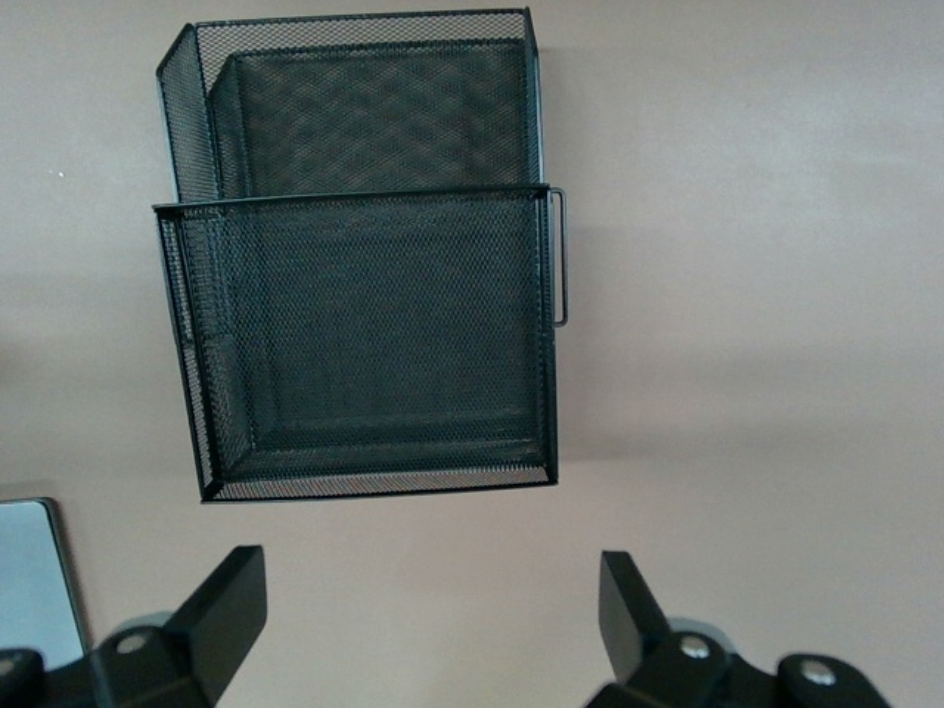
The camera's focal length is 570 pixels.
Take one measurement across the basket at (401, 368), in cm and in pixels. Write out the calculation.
Physical size: about 25.8 cm
Opposite edges: (164, 265), (553, 245)
Size in the image = sqrt((553 - 164)^2 + (265 - 245)^2) = 390 px
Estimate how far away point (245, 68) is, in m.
0.472
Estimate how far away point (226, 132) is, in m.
0.456
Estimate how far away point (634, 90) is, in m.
0.483
